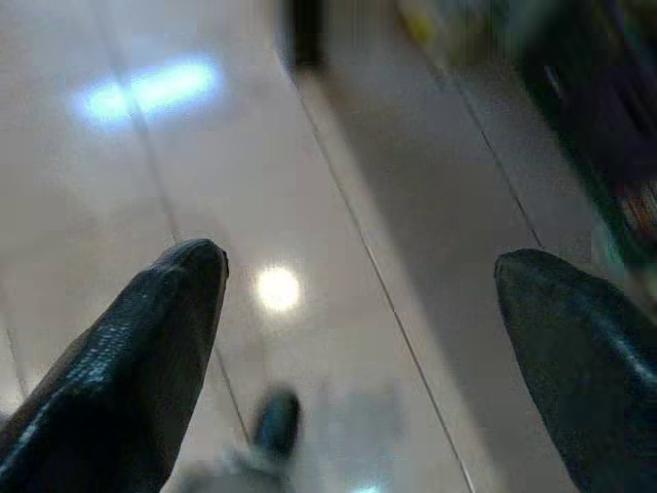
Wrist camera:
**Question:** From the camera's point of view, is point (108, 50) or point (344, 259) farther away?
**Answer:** The more distant is point (108, 50).

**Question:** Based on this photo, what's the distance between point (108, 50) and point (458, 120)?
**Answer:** Roughly 67.0 cm.

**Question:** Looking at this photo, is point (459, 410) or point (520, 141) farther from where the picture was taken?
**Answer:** Point (520, 141) is the more distant one.

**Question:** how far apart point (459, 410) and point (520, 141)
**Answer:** Roughly 50.3 cm in a straight line.

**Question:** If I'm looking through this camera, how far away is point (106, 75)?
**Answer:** 76.5 cm from the camera.

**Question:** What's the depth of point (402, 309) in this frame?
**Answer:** Estimated at 65.8 cm.

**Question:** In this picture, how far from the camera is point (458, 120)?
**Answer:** Estimated at 79.0 cm.

